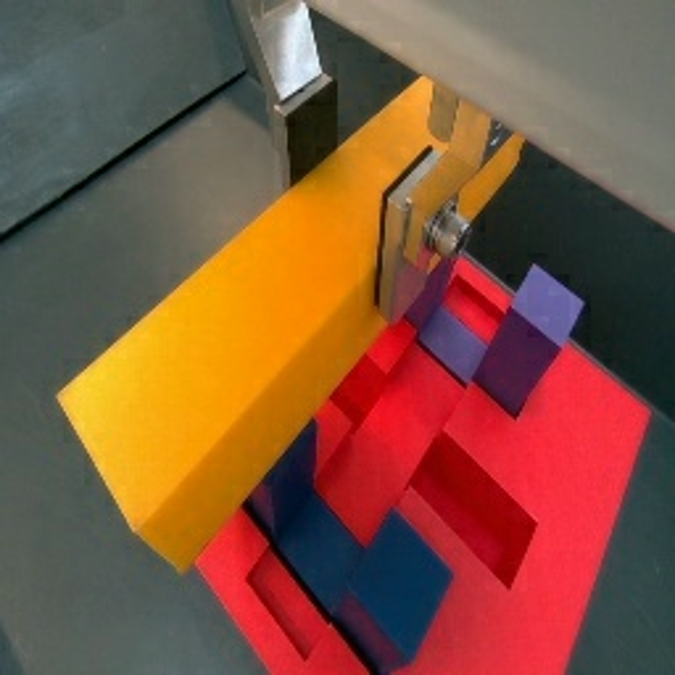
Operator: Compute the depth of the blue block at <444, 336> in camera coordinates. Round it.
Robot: about 28 cm
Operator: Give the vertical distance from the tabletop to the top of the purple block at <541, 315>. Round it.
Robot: about 11 cm
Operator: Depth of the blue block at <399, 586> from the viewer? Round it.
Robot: about 15 cm
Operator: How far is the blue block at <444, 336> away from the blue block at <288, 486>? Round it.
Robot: about 14 cm
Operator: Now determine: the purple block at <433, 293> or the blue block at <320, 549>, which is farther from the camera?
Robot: the purple block
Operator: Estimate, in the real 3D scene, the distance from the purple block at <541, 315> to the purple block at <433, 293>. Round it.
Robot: about 6 cm
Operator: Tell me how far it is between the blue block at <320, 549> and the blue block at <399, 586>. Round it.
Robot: about 7 cm
